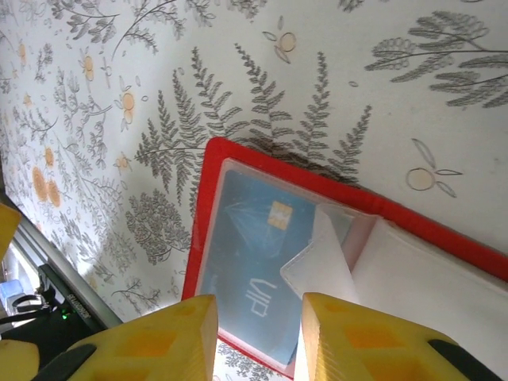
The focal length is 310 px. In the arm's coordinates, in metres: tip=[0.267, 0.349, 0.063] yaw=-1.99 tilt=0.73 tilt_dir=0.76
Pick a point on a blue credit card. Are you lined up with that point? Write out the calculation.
Blue credit card: pixel (263, 221)
Going straight down, the gripper lands at: (320, 266)
Offset right in the picture ≈ -0.024 m
Offset up in the picture ≈ 0.015 m
Picture right, in the arm's axes = (cos(yaw), sin(yaw)) = (cos(-1.99), sin(-1.99)) = (-0.407, -0.913)
Picture up, in the arm's axes = (-sin(yaw), cos(yaw)) = (0.913, -0.407)
Move = offset right × picture right + offset up × picture up = -0.024 × (-0.407, -0.913) + 0.015 × (0.913, -0.407) = (0.023, 0.016) m
New position = tip + move = (0.267, 0.349) + (0.023, 0.016) = (0.290, 0.365) m
Length of the move = √(0.023² + 0.016²) = 0.028 m
Lined up (within 0.02 m)? 0.028 ≥ 0.02, so no
